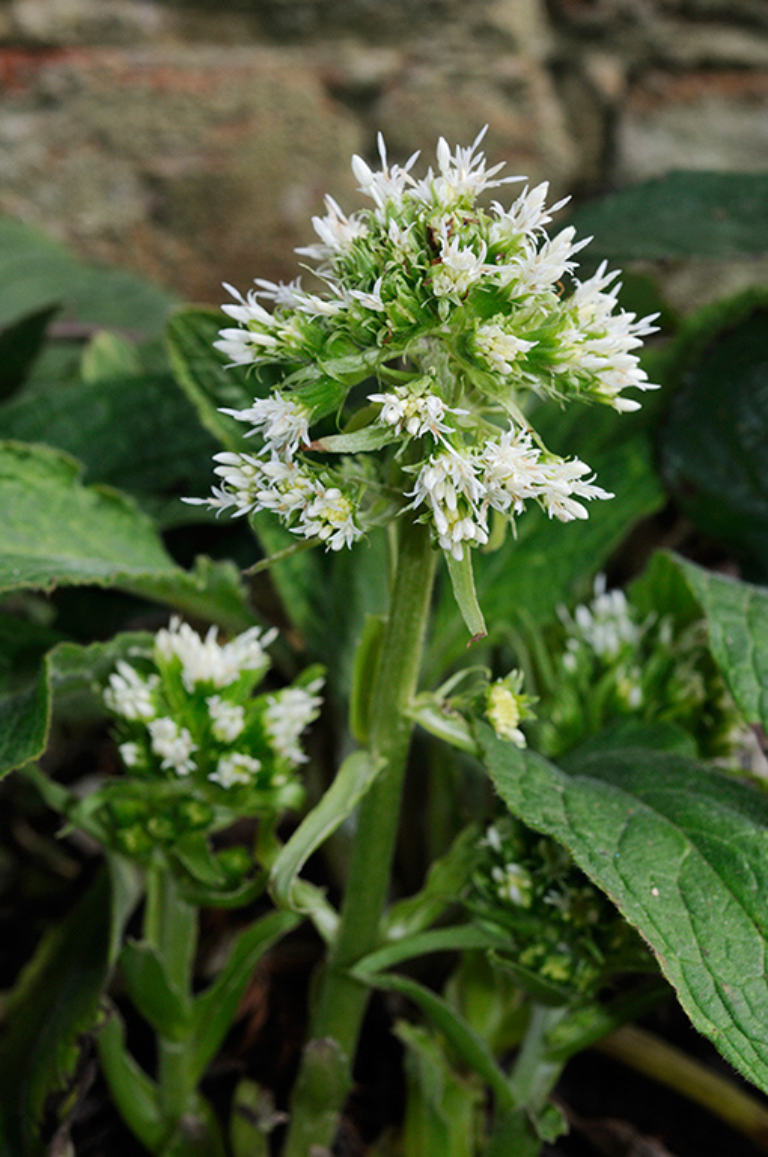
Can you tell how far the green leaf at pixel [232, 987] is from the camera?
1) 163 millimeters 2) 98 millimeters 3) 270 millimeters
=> 3)
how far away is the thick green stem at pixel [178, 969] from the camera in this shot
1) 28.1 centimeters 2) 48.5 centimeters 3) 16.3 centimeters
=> 1)
